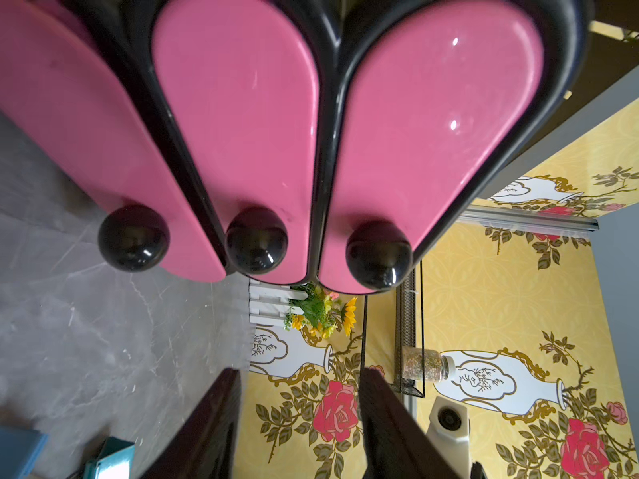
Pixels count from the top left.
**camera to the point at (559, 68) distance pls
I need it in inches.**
2.7

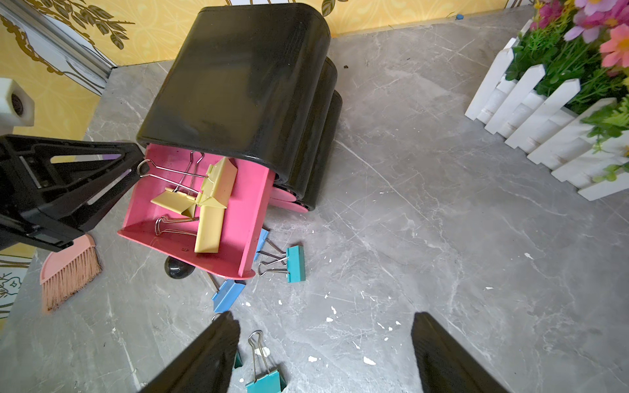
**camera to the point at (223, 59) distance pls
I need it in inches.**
10.3

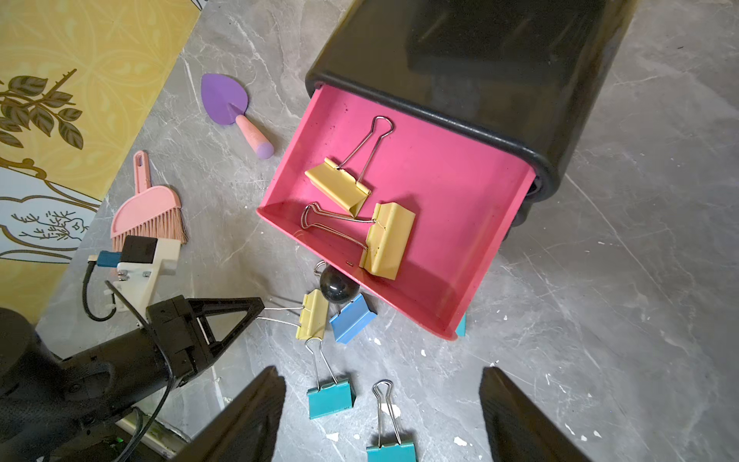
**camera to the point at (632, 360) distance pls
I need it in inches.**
10.2

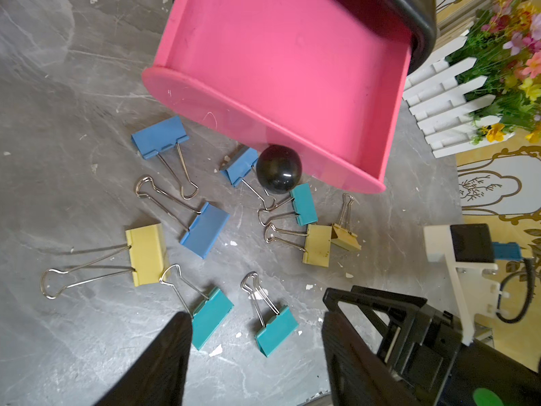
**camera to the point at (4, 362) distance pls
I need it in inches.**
6.3

